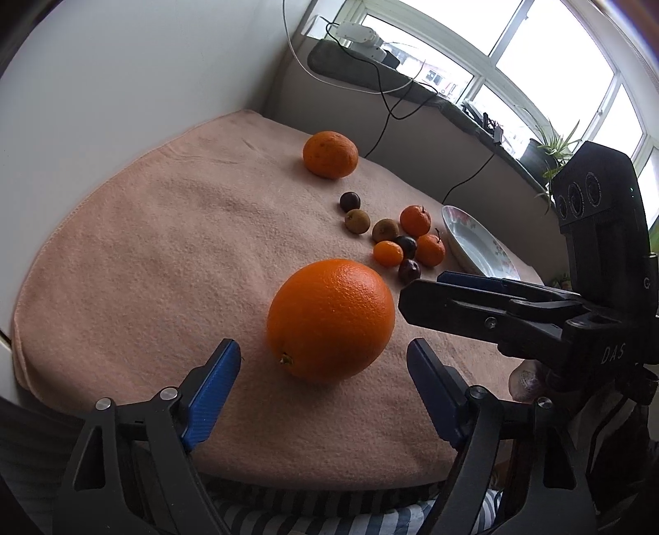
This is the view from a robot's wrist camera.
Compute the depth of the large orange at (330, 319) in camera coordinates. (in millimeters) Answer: Looks like 105 millimeters.
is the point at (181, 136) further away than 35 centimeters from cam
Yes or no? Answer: no
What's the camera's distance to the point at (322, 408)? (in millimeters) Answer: Estimated at 128 millimeters.
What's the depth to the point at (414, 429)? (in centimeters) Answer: 13.9 centimeters or so.
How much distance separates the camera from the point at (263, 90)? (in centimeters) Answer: About 41.8 centimeters from the camera.
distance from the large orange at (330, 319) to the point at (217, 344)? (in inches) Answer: approx 2.7 inches
